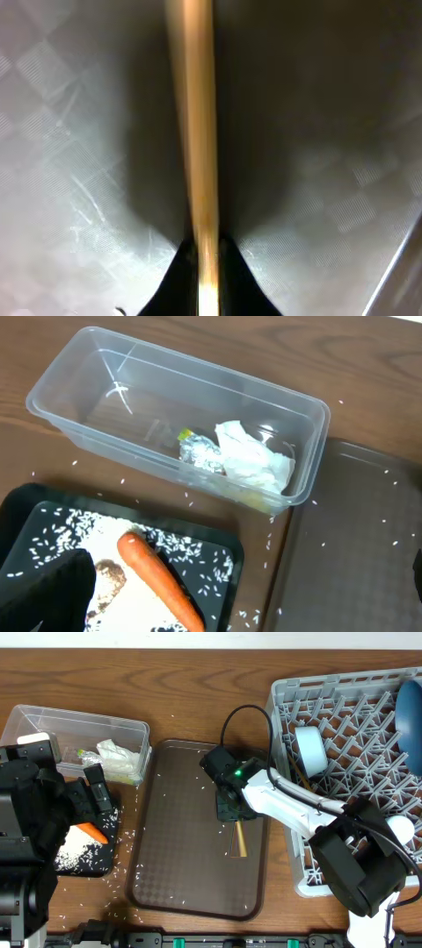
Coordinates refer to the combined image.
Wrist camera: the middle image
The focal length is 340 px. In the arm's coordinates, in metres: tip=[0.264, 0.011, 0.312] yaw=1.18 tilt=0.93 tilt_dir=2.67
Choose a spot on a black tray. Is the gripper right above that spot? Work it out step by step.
Black tray: pixel (8, 521)
Going straight down, the gripper lands at: (222, 603)
Error right in the picture ≈ -0.243 m
Error up in the picture ≈ 0.077 m
Picture right, in the arm's axes = (cos(yaw), sin(yaw)) = (cos(1.18), sin(1.18)) = (0.381, 0.925)
Picture up, in the arm's axes = (-sin(yaw), cos(yaw)) = (-0.925, 0.381)
Move = error right * picture right + error up * picture up = -0.243 * (0.381, 0.925) + 0.077 * (-0.925, 0.381) = (-0.164, -0.195) m
Goal = tip + move = (0.264, 0.011) + (-0.164, -0.195) = (0.100, -0.184) m
Length of the move = sqrt((-0.164)^2 + (-0.195)^2) = 0.255 m
Lined up (within 0.02 m)? 0.255 >= 0.02, so no
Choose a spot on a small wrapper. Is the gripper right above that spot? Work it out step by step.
Small wrapper: pixel (193, 446)
Going straight down, the gripper lands at: (222, 603)
Error right in the picture ≈ -0.047 m
Error up in the picture ≈ 0.179 m
Picture right, in the arm's axes = (cos(yaw), sin(yaw)) = (cos(1.18), sin(1.18)) = (0.381, 0.925)
Picture up, in the arm's axes = (-sin(yaw), cos(yaw)) = (-0.925, 0.381)
Move = error right * picture right + error up * picture up = -0.047 * (0.381, 0.925) + 0.179 * (-0.925, 0.381) = (-0.183, 0.025) m
Goal = tip + move = (0.264, 0.011) + (-0.183, 0.025) = (0.081, 0.036) m
Length of the move = sqrt((-0.183)^2 + 0.025^2) = 0.185 m
Lined up (within 0.02 m)? 0.185 >= 0.02, so no
